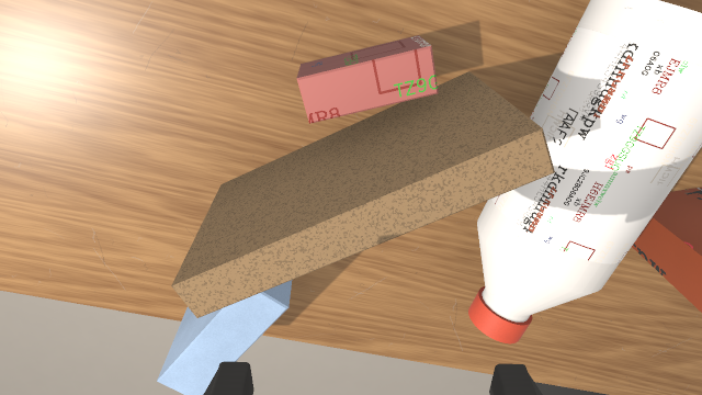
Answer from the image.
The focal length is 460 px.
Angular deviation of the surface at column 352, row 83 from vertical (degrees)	90
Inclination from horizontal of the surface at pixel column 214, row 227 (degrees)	90
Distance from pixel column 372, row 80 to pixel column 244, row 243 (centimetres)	8.3
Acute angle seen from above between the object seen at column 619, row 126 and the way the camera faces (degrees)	23
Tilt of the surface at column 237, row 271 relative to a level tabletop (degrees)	0
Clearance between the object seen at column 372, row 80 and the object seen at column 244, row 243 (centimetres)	0.6
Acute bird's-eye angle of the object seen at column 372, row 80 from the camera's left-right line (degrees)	13
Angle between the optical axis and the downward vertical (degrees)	27
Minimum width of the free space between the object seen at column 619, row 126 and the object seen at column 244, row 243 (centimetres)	1.5
